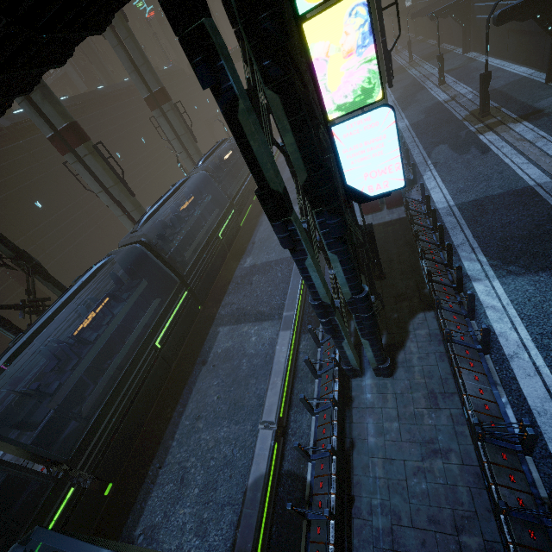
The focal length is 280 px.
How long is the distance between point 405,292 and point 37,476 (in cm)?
1282

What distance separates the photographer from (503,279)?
30.0ft

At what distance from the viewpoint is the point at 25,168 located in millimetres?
24297

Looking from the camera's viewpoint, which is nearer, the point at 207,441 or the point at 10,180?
the point at 207,441

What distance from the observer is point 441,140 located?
18.1m

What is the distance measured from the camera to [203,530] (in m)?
8.41

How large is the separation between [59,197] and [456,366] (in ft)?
110

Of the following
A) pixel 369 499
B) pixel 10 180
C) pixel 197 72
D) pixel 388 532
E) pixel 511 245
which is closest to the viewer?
pixel 197 72

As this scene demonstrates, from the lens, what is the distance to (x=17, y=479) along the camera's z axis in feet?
30.1

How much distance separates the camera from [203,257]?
16.0 m

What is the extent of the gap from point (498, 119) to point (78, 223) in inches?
1391

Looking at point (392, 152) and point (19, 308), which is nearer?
point (392, 152)

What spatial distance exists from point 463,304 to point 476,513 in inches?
221

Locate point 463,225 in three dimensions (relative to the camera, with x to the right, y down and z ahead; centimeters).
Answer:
(794, -214, 1168)

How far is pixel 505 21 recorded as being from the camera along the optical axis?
53.1 feet

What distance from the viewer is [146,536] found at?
8.92 metres

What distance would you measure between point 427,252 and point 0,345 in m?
29.2

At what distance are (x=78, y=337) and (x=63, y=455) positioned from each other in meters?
4.10

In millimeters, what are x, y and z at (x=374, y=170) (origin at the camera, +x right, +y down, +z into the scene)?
(1595, -1706, 4457)

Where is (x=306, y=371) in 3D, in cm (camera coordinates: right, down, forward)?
(118, 367, 1064)

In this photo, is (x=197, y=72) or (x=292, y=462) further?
(x=292, y=462)

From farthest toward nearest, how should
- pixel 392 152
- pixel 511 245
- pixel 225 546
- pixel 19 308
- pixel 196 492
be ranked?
pixel 19 308 → pixel 511 245 → pixel 196 492 → pixel 225 546 → pixel 392 152

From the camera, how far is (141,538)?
8.95 meters
